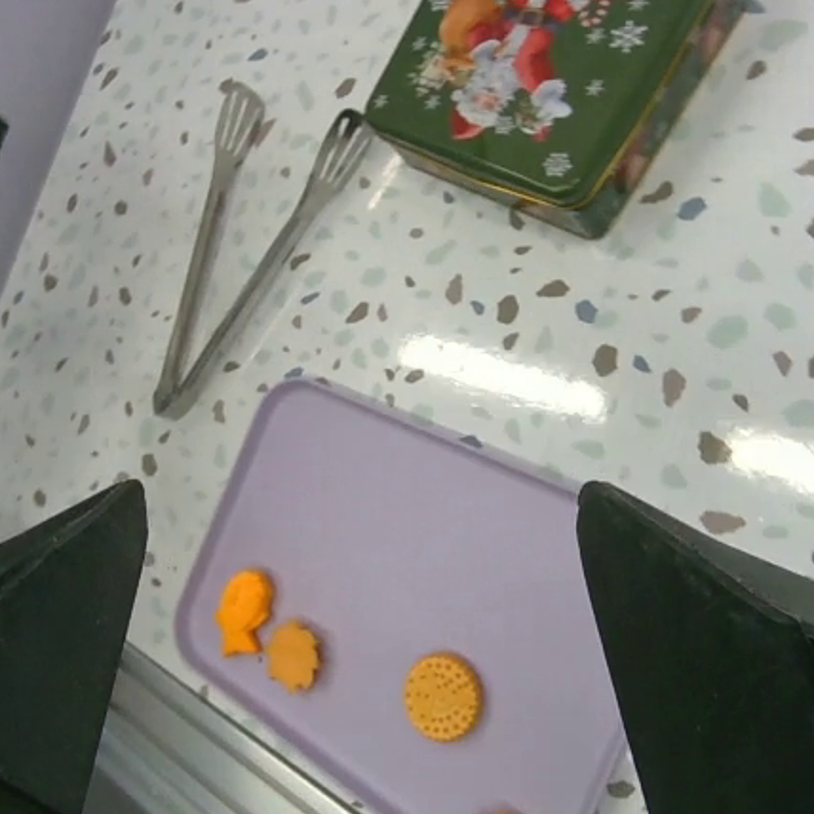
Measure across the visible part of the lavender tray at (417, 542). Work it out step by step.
Physical size ≈ 22.4 cm
Edge pixels: (350, 790), (493, 452)
Apparent size = sqrt((493 - 350)^2 + (790 - 452)^2) = 367 px
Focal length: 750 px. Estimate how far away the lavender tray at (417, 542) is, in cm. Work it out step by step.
Distance = focal length * physical size / apparent size = 750 * 22.4 / 367 = 45.8 cm
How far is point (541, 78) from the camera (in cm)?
41.7
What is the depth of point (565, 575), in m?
0.42
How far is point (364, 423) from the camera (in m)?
0.51
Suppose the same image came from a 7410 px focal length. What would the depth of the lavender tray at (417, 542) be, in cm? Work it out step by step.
Distance = focal length * physical size / apparent size = 7410 * 22.4 / 367 = 452.3 cm
